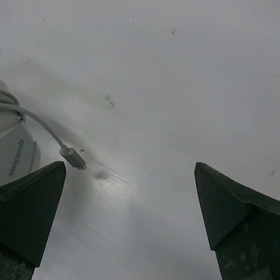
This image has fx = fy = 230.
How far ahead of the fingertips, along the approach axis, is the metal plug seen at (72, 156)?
9.8 cm

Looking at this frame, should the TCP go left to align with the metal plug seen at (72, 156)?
yes

